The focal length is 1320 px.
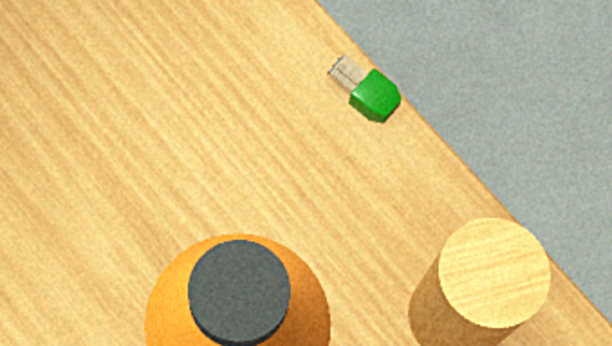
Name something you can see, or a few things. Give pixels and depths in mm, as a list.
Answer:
- cylinder (479, 291): 487 mm
- plug (365, 89): 585 mm

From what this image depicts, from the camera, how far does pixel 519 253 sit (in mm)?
492

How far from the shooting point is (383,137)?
594 millimetres

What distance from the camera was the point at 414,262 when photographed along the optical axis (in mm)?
579

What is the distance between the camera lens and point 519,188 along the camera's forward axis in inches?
54.89

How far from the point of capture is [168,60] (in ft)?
1.97
